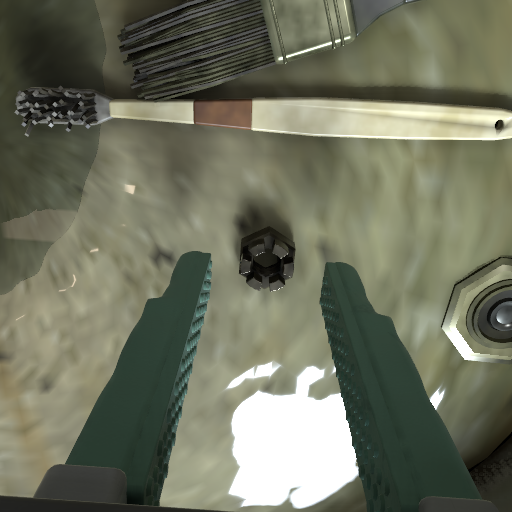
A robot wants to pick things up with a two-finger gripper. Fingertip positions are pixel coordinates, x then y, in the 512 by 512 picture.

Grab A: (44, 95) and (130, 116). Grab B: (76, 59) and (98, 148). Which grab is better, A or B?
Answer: B

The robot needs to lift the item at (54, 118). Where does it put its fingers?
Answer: [[45, 50], [70, 159]]

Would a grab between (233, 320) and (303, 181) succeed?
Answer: Yes

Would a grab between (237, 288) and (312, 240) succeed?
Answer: Yes

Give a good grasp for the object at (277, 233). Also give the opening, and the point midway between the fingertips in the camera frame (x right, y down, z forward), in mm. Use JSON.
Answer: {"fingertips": [[211, 256], [322, 255]], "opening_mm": 46, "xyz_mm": [5, 0, 189]}

